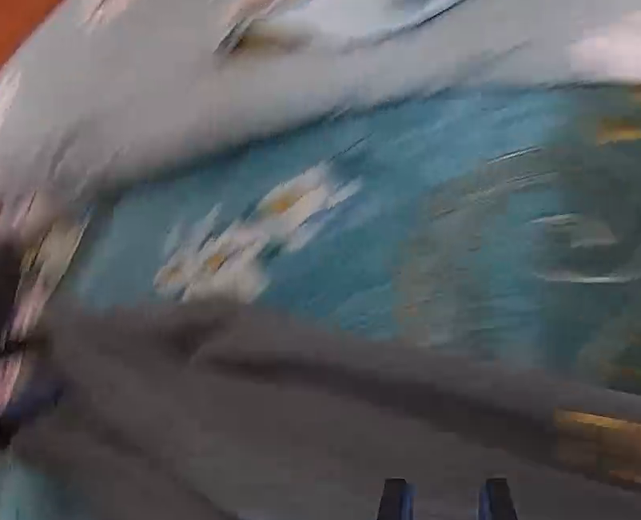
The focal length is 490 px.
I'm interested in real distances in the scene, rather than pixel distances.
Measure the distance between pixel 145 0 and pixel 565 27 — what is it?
849mm

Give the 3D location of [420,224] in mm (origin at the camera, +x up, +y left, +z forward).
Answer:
(23, -61, 305)

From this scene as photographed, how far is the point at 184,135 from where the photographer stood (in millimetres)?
509

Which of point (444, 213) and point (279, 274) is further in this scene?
point (279, 274)

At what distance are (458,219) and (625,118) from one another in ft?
0.424

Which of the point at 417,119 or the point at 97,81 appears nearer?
the point at 417,119

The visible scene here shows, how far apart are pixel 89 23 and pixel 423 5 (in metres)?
0.778

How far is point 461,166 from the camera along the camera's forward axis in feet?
1.031

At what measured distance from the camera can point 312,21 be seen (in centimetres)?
43.0

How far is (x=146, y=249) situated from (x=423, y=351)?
387 millimetres

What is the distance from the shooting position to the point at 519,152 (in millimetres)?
293

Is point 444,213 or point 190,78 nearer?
point 444,213

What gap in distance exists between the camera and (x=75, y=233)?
74.7 centimetres

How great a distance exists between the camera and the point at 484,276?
25.5cm

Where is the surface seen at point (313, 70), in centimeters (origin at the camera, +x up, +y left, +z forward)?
(17.1, 1.4, 42.3)

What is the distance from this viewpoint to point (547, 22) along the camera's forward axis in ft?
0.980

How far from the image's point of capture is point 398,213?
0.322 meters
